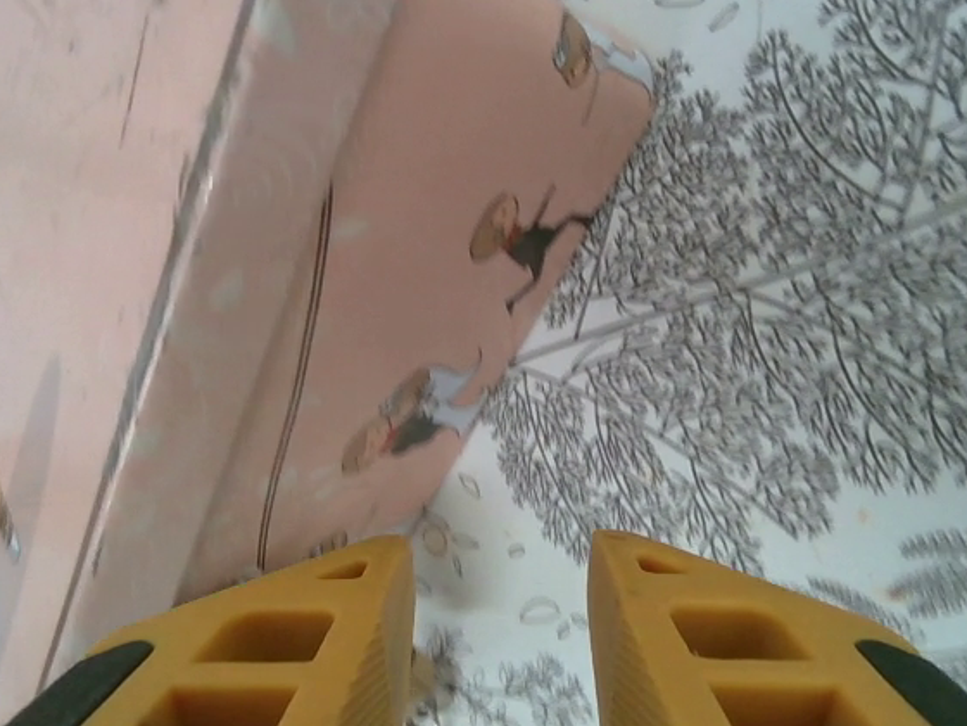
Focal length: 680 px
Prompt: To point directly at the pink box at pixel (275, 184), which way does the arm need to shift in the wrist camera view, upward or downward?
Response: Up.

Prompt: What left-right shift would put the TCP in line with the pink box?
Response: 25 millimeters to the left.

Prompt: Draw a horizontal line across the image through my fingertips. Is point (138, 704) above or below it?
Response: Below.

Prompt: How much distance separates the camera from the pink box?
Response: 74 millimeters.

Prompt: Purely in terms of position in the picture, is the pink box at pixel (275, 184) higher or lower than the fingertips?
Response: Higher.

